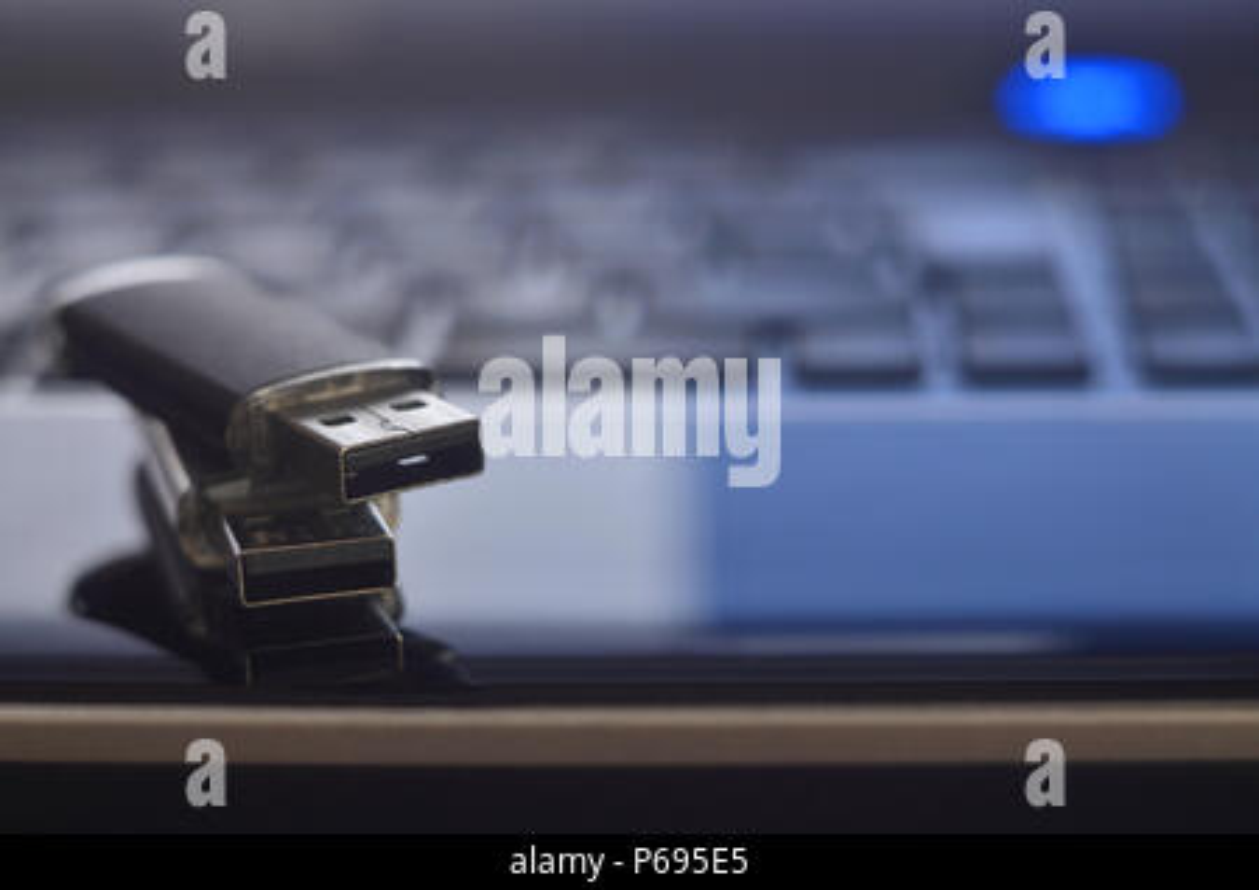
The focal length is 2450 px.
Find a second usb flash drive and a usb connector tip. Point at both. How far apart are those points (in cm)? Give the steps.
Second usb flash drive: at (261, 382), depth ≈ 21.7 cm
Usb connector tip: at (381, 443), depth ≈ 20.8 cm
Gap across the image ≈ 1.3 cm
Depth gap = 21.7 − 20.8 = 0.9 cm
Distance = √(gap across the image² + depth gap²) = √(1.3² + 0.9²) = 1.6 cm
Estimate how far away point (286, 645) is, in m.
0.21
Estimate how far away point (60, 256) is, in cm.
32.4
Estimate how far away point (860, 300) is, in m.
0.29
